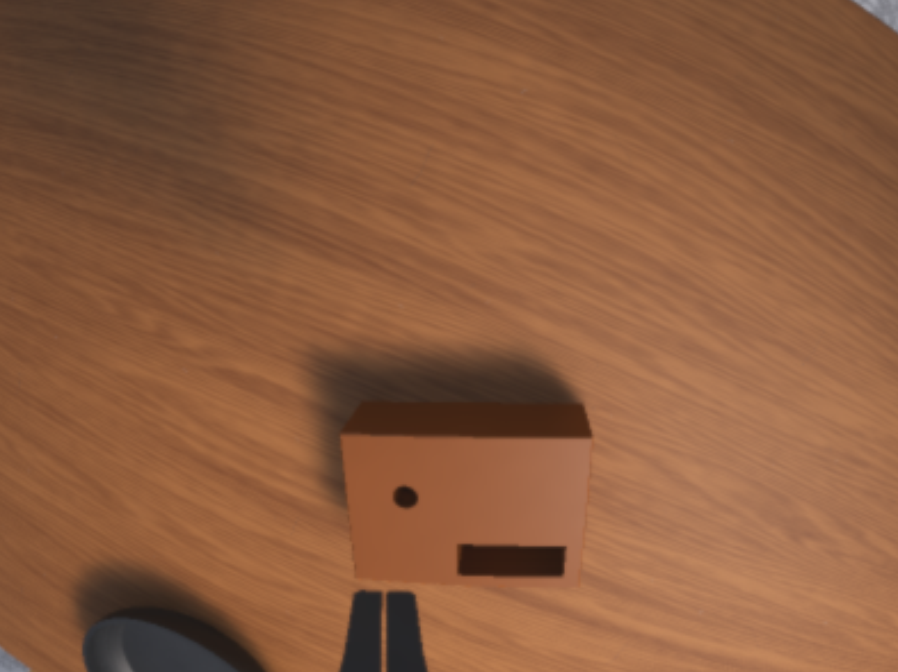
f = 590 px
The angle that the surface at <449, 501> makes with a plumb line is 90 degrees.
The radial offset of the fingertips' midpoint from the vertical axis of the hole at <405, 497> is 0.6in.
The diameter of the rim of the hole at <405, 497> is 0.3in.
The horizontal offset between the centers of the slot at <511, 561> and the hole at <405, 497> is 1.7in.
